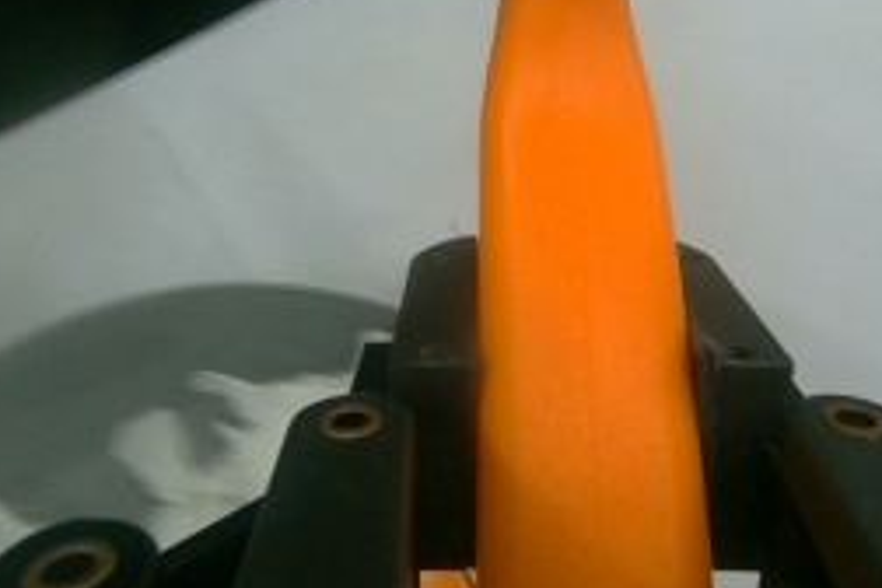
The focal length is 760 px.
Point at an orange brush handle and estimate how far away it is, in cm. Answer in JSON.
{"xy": [596, 558], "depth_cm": 7.1}
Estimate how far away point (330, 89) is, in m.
0.306
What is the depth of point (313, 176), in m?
0.278
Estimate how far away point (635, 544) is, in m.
0.071
